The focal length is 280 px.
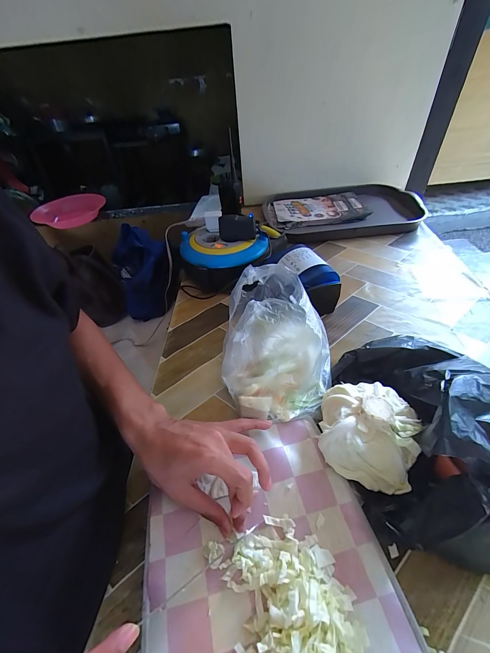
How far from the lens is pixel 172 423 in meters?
0.293

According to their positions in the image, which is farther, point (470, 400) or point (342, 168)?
point (342, 168)

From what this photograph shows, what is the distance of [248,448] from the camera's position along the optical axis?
29.5 cm

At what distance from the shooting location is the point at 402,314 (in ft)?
1.662

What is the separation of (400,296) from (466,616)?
1.441ft

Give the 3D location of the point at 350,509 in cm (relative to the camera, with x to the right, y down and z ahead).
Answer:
(10.9, 18.9, 29.1)

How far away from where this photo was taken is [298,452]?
330 mm

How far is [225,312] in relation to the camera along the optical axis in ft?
1.766

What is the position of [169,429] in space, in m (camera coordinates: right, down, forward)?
(-0.076, 0.105, 0.284)

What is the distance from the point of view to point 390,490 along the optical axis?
11.22 inches

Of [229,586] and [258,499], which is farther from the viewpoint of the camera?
[258,499]

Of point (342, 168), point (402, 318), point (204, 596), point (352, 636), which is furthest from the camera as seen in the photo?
point (342, 168)

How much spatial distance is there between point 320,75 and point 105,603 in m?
0.700

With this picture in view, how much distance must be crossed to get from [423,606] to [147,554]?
0.253 metres

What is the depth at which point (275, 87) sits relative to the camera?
0.523 m

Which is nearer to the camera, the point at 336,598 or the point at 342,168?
the point at 336,598

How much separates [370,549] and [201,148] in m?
2.915

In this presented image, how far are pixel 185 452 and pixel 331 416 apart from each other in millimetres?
169

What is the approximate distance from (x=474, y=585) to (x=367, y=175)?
3.030 feet

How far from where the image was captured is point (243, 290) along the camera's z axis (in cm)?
42.7

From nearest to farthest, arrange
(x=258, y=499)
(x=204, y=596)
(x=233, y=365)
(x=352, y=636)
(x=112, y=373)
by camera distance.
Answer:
(x=352, y=636)
(x=204, y=596)
(x=258, y=499)
(x=112, y=373)
(x=233, y=365)

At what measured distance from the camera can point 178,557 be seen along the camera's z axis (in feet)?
0.892

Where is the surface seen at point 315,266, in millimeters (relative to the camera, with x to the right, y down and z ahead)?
(113, -97, 453)
